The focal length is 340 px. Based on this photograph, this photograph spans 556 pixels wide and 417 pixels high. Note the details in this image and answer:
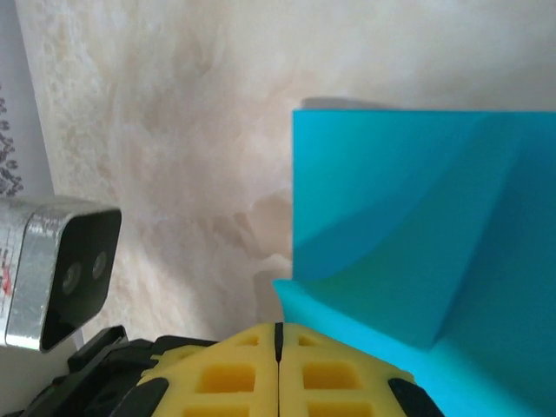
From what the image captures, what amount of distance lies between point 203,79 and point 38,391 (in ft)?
0.461

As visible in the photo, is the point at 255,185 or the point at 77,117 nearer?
the point at 255,185

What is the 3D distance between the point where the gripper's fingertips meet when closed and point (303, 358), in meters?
0.024

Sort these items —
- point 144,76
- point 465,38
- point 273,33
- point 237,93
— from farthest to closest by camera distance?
point 144,76
point 237,93
point 273,33
point 465,38

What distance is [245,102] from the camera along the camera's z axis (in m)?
0.135

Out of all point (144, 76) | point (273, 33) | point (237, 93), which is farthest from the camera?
point (144, 76)

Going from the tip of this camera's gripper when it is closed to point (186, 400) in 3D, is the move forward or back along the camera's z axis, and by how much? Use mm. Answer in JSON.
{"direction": "back", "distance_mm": 37}

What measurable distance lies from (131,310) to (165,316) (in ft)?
0.276

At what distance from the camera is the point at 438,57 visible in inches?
3.10

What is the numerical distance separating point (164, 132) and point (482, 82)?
0.164 meters

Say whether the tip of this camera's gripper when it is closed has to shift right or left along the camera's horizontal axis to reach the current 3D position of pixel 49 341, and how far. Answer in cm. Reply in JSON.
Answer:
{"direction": "left", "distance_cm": 7.0}

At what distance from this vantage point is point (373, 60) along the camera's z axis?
0.091m

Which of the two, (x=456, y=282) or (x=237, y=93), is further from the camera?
(x=237, y=93)

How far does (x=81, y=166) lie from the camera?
14.08 inches

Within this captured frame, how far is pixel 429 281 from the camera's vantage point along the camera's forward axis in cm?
8.7

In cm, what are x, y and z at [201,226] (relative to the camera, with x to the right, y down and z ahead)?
(-4.0, 0.7, 18.0)

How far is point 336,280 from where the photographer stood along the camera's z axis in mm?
113

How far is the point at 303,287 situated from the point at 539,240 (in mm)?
75

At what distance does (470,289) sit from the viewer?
3.10 inches

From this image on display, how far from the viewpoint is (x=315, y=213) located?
0.116m

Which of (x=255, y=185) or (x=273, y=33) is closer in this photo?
(x=273, y=33)

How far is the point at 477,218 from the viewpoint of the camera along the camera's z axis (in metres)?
0.075

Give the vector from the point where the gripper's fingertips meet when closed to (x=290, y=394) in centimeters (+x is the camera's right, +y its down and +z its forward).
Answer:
(0.1, -0.4, -3.5)

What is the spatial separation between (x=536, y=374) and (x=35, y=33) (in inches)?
21.73

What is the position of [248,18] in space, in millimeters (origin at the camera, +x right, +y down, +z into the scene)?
(-11, -71, 125)

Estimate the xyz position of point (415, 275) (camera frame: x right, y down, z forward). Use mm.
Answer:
(36, 17, 89)

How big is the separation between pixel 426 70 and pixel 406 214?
35 mm
